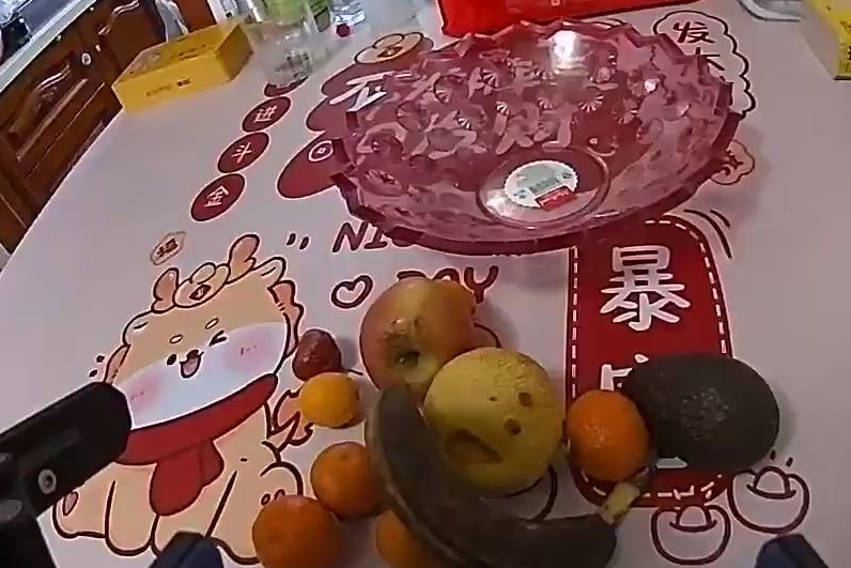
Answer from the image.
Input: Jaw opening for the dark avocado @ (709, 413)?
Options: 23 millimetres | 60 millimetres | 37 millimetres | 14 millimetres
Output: 60 millimetres
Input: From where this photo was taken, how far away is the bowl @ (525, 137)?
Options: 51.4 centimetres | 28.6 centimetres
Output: 51.4 centimetres
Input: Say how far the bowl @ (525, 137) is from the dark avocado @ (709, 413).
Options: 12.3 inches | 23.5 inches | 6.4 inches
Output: 12.3 inches
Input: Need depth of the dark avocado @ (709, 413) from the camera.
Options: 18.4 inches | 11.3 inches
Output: 11.3 inches
